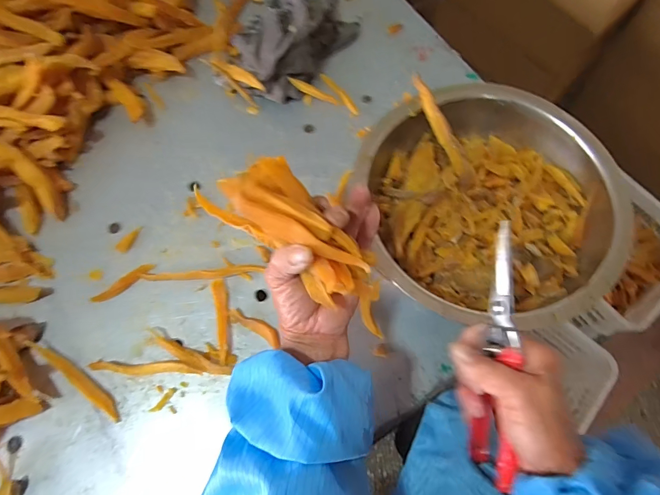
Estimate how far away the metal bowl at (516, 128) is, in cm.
45.2
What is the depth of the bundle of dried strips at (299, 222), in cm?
30.0
